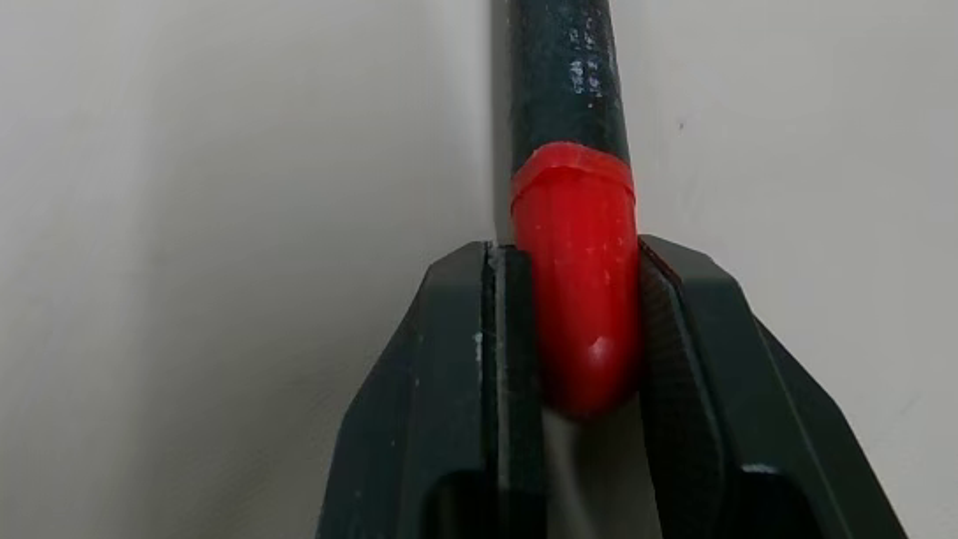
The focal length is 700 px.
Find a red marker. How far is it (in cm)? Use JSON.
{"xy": [571, 177], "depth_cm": 8.9}
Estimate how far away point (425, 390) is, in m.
0.063
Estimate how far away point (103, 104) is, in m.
0.116
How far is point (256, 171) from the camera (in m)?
0.110
